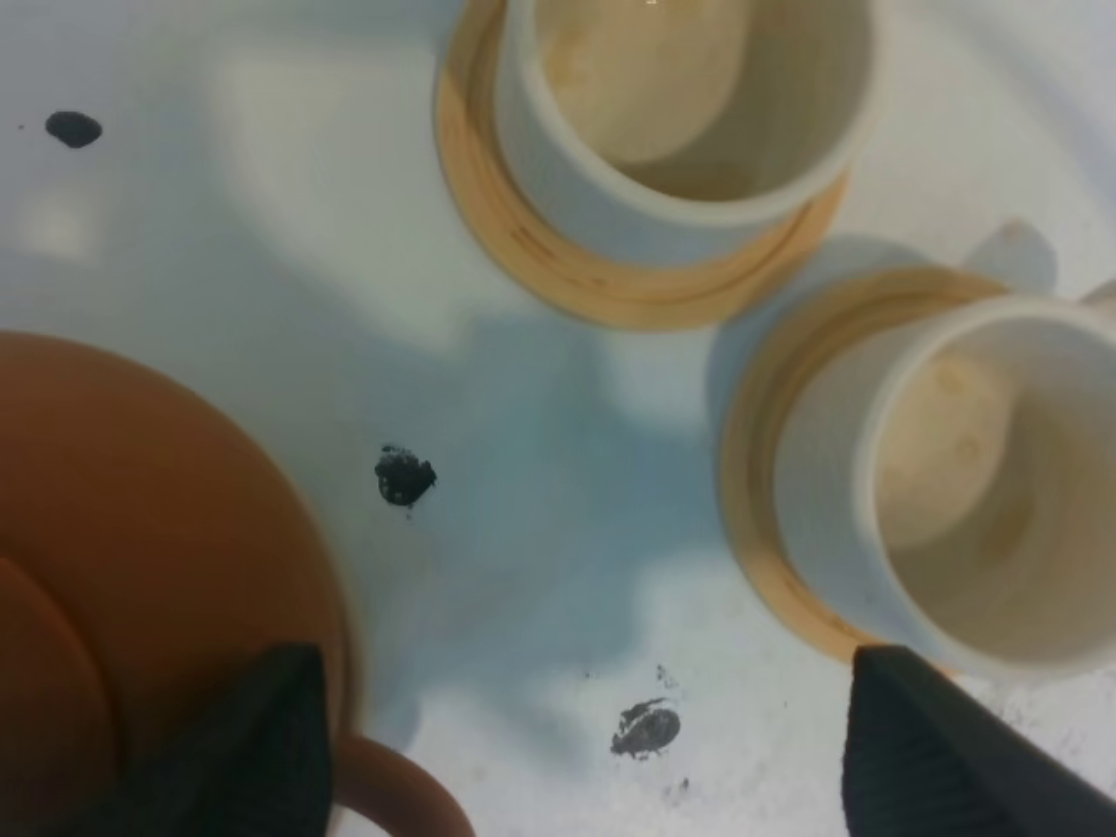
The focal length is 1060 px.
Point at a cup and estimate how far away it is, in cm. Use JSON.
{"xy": [668, 129], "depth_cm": 18.1}
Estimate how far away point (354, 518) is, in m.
0.178
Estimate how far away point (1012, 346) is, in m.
0.170
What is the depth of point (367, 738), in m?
0.177
